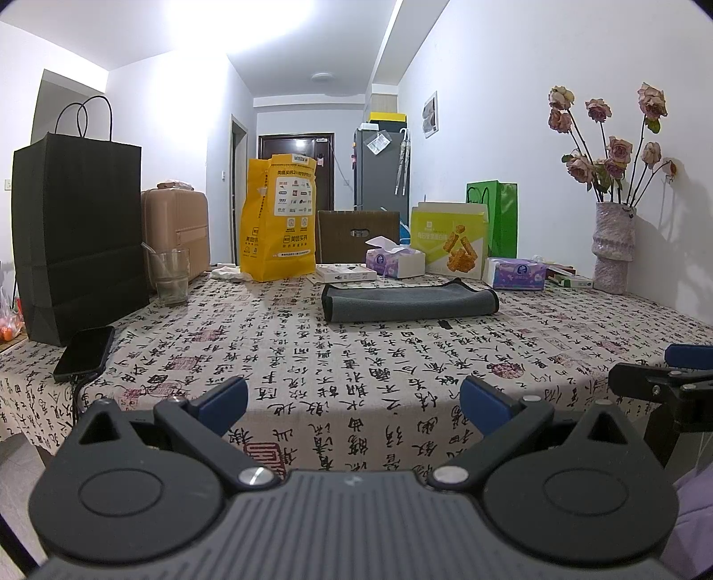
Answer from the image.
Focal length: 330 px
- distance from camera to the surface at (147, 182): 2.58 m
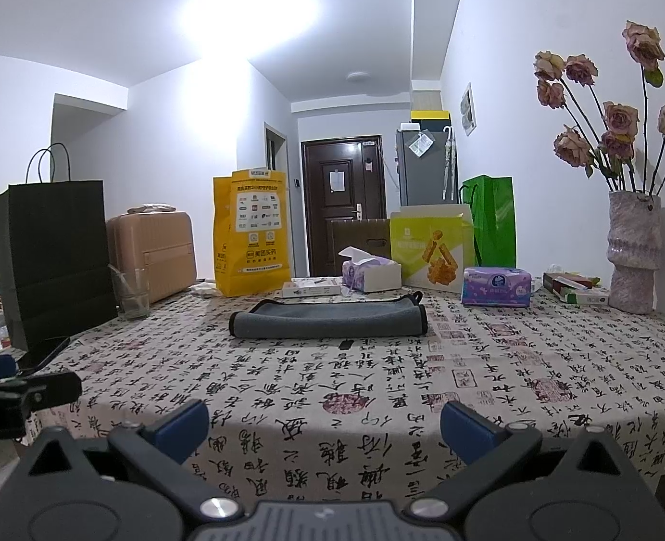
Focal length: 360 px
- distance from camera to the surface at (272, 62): 3.37 m
